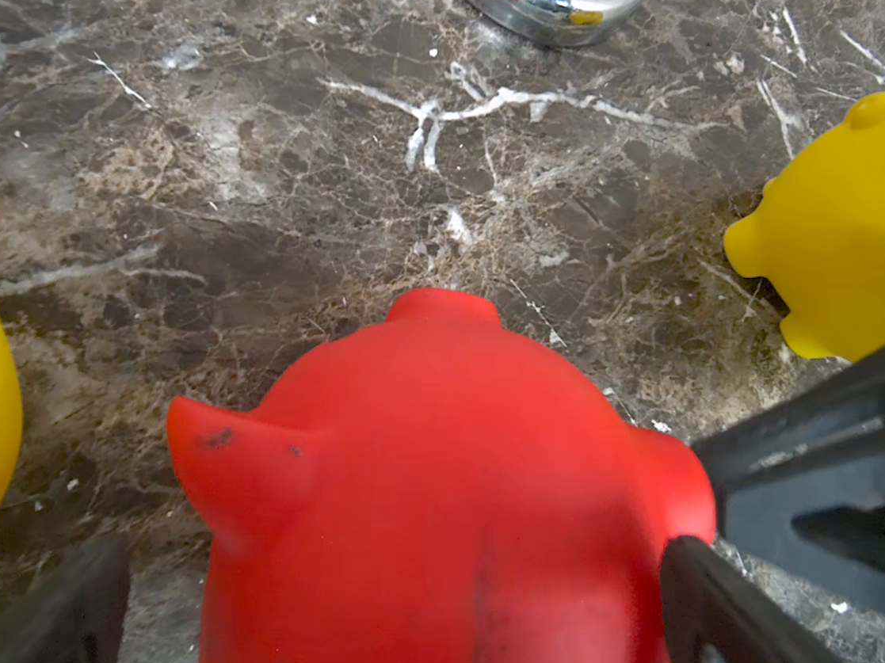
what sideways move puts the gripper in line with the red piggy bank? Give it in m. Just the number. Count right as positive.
+0.008
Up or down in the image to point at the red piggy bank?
up
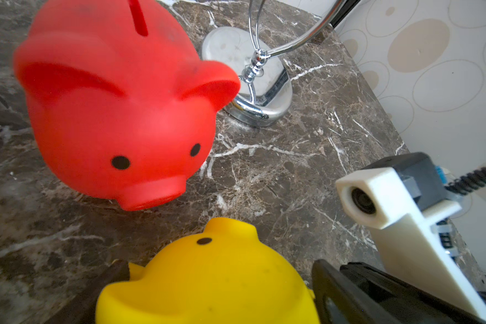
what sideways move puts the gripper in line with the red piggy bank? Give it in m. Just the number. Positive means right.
-0.036
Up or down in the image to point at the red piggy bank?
up
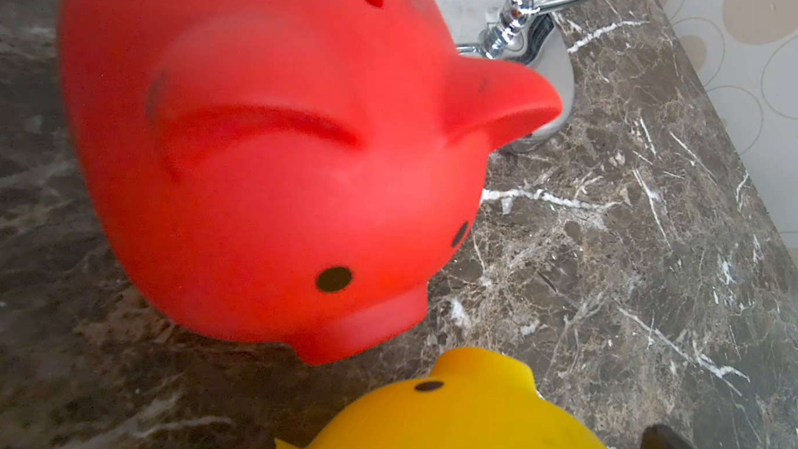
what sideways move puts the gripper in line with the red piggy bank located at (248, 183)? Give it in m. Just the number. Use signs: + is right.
-0.035
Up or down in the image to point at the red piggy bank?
up
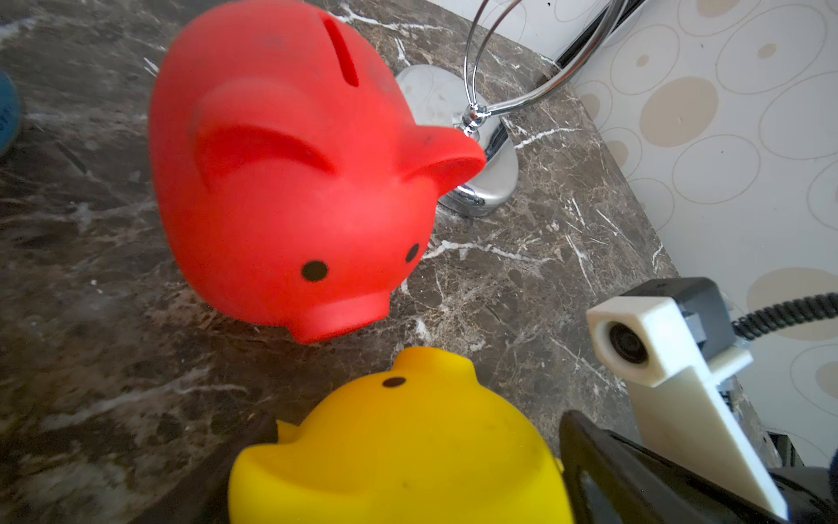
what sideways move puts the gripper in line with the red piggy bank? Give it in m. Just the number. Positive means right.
-0.029
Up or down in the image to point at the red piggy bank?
up
